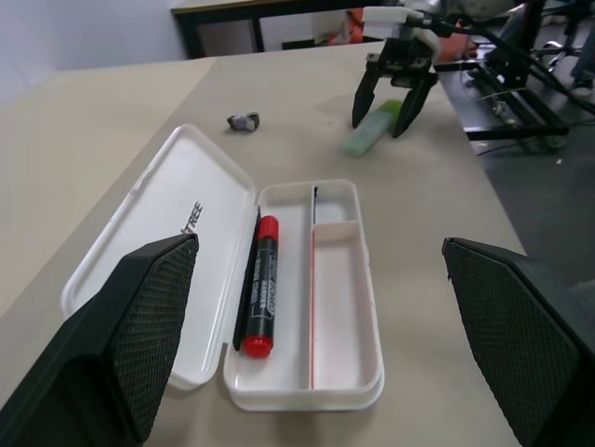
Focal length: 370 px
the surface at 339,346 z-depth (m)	0.21
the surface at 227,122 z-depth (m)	0.47
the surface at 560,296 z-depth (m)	0.06
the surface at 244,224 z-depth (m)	0.28
